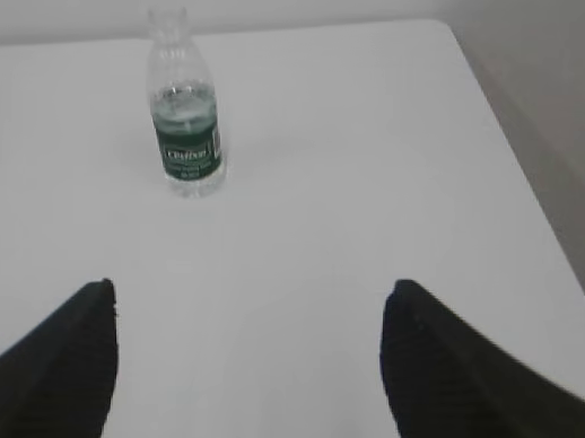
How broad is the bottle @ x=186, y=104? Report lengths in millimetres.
55 mm or so.
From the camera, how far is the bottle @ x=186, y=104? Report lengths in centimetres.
It's about 45.3 cm away.
